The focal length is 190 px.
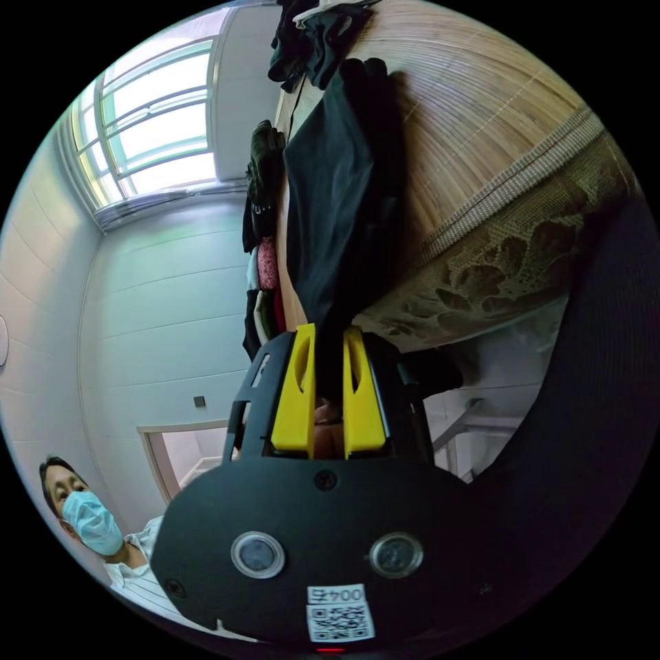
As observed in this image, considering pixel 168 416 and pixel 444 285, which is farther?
pixel 168 416

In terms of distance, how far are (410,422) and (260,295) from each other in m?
0.93

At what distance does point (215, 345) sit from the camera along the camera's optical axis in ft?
4.93

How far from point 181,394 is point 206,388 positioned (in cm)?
25.1

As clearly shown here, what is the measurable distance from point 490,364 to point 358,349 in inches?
24.77

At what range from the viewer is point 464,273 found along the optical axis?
0.332ft

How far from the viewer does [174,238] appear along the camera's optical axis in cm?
150.2

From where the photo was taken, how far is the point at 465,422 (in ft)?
1.46

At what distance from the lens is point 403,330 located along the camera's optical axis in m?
0.20

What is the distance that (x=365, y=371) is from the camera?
0.276 ft

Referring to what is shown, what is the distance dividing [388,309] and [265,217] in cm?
86.7

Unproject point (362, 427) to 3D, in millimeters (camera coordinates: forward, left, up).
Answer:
(64, -11, -34)

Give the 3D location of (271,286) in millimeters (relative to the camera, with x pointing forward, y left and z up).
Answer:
(921, 298, 238)

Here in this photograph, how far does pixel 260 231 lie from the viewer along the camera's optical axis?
2.783ft

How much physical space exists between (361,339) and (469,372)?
65.6 cm

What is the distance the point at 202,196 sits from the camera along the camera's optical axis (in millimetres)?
1570

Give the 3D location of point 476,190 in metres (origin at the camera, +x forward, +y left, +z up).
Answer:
(0.061, -0.071, 0.070)

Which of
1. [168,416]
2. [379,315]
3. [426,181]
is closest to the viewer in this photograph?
[426,181]

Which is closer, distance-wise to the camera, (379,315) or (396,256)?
(396,256)

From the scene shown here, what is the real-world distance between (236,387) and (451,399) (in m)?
1.56

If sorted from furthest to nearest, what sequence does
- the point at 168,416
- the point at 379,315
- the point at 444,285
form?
the point at 168,416 → the point at 379,315 → the point at 444,285

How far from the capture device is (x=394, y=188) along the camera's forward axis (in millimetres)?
101

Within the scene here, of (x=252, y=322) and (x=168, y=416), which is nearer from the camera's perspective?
(x=252, y=322)
